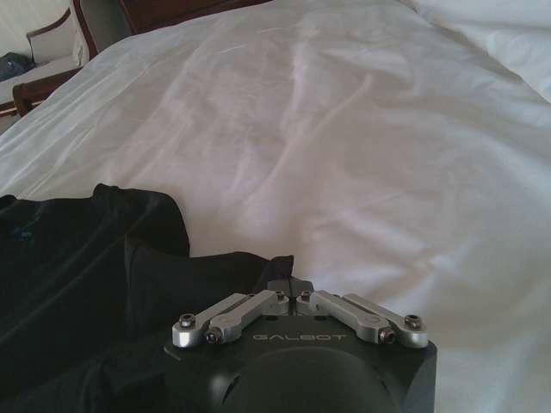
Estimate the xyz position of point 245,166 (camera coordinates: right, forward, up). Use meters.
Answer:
(-0.030, 0.397, 0.051)

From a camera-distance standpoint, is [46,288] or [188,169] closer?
[46,288]

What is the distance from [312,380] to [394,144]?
0.995 ft

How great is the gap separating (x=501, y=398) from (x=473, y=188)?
0.17m

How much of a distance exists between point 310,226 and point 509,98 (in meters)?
0.28

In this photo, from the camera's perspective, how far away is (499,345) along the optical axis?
19.8cm

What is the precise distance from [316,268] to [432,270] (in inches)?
3.40

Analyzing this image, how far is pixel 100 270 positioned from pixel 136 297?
0.07m

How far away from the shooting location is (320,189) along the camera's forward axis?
334 millimetres

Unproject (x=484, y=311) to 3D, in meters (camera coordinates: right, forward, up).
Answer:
(0.137, 0.214, -0.066)

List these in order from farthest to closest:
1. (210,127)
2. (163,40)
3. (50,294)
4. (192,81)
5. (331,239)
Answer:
1. (163,40)
2. (192,81)
3. (210,127)
4. (50,294)
5. (331,239)

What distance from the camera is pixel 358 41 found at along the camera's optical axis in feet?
1.84

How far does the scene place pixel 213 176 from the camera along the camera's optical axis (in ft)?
1.31

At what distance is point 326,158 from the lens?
363mm

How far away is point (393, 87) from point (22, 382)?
486mm

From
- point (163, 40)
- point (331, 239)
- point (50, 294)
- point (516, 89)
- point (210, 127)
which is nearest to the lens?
point (331, 239)

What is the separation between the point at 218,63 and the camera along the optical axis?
2.371 feet

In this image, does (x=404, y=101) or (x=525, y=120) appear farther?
(x=404, y=101)

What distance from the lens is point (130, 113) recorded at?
634 millimetres

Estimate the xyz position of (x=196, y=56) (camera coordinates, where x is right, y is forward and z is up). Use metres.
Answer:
(-0.180, 0.808, 0.370)

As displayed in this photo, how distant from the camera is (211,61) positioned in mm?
740

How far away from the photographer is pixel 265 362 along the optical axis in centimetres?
10.6
